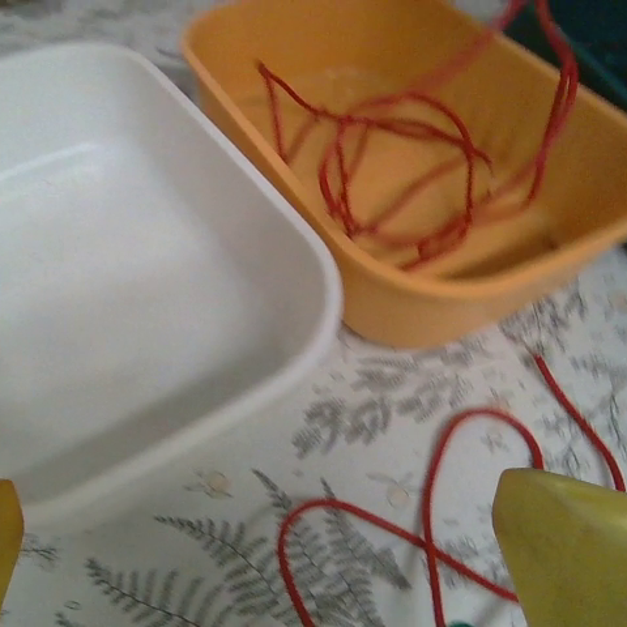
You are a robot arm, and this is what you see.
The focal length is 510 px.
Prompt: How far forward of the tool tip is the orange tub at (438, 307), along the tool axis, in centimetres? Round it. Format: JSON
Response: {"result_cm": 10}

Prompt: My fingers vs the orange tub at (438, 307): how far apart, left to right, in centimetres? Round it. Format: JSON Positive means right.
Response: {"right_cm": 7}

